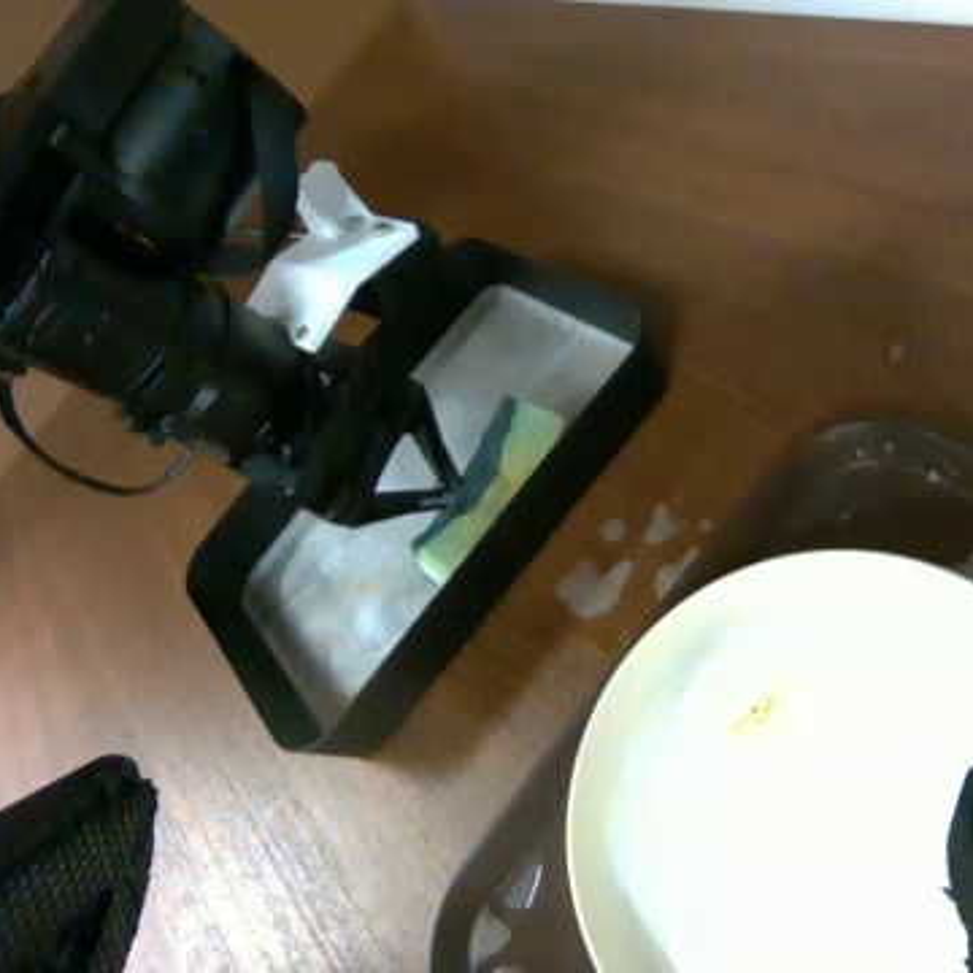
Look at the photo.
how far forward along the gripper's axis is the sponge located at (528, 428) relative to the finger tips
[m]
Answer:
Roughly 0.374 meters.
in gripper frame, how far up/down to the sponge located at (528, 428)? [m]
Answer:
0.100 meters down.
